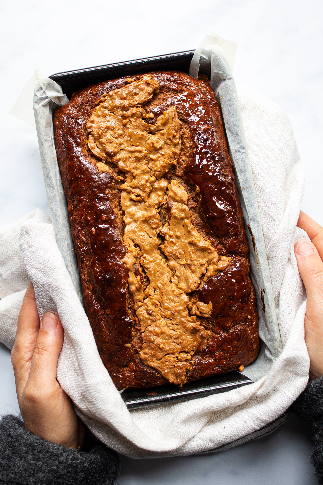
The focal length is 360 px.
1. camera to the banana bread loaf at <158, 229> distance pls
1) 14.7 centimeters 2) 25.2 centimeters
2) 25.2 centimeters
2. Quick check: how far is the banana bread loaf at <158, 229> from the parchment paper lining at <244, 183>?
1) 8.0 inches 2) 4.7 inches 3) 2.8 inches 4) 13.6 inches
3) 2.8 inches
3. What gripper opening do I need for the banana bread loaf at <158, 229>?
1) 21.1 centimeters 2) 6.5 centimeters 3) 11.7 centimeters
3) 11.7 centimeters
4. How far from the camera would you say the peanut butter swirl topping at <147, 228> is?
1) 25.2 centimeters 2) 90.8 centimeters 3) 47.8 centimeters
1) 25.2 centimeters
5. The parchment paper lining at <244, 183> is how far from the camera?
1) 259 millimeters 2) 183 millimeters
1) 259 millimeters
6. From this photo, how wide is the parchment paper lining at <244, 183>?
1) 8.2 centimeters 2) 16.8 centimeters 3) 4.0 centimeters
2) 16.8 centimeters
